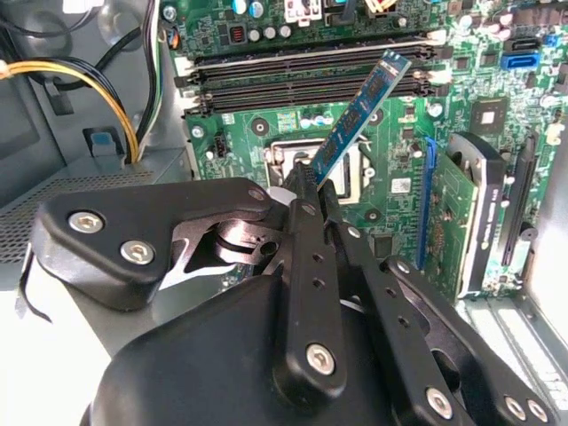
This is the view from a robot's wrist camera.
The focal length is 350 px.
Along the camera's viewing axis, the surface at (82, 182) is 23 centimeters out.
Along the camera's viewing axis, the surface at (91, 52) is 23 centimeters out.
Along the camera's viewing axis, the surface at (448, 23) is 20 centimeters out.
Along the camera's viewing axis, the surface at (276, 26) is 20 centimeters out.
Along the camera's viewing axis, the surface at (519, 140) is 23 centimeters out.
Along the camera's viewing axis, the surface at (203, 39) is 21 centimeters out.
